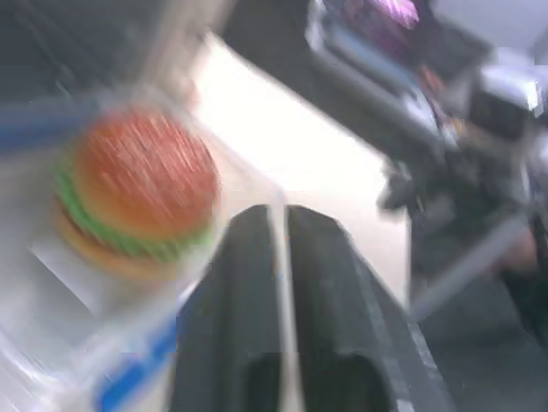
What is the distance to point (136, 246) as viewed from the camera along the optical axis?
0.243 metres

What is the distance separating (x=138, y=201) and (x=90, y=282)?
0.054m

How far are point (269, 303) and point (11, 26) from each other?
1.175ft

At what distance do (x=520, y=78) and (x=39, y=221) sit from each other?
31.5 cm

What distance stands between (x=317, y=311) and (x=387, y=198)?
30.9 centimetres

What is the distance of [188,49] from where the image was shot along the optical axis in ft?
1.239

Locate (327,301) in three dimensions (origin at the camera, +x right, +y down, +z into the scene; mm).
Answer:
(8, 14, 64)

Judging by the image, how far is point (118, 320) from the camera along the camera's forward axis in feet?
0.775

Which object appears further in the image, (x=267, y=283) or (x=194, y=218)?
(x=194, y=218)

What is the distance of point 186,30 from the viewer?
1.188 feet

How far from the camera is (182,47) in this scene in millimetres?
370

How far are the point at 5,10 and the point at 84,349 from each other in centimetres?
27.6

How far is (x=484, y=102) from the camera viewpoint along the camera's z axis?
11.90 inches

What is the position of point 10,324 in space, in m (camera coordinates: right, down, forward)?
(-0.127, 0.057, 0.205)

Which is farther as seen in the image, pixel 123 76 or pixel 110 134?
pixel 123 76

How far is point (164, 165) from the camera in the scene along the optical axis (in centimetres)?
25.1

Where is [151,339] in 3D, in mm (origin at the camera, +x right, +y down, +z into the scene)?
(-66, 72, 237)

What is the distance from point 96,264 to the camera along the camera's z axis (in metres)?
0.249

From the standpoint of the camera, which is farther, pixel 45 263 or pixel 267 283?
pixel 45 263

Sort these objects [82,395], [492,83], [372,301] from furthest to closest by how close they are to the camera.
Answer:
[492,83]
[82,395]
[372,301]

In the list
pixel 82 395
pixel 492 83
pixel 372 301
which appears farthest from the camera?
pixel 492 83

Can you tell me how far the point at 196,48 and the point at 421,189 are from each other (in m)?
0.224

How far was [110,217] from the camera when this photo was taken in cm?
23.5
